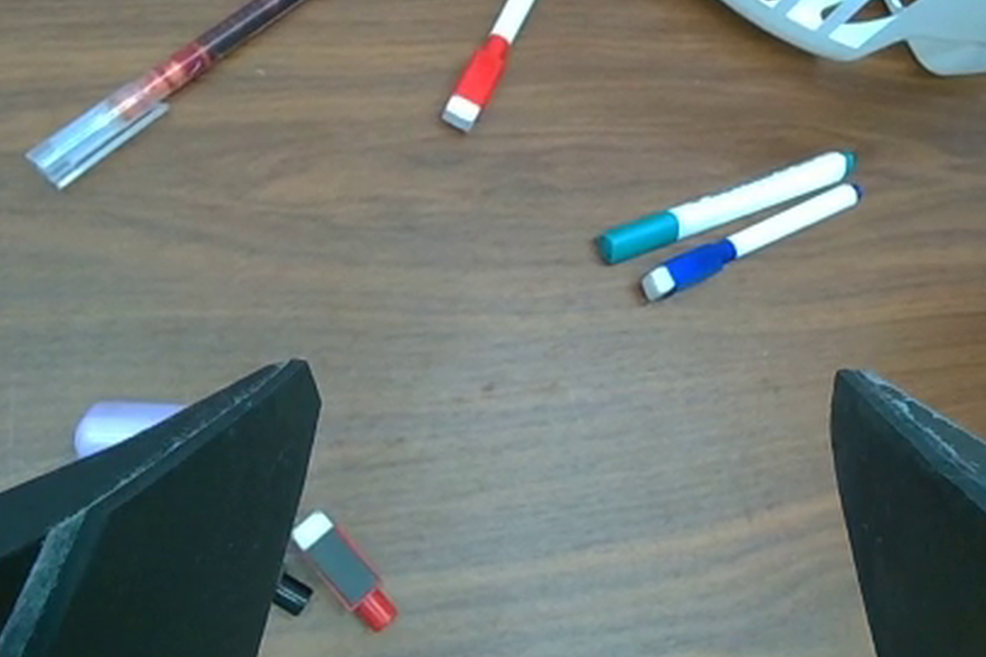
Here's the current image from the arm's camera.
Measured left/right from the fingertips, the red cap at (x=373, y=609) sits seven centimetres left.
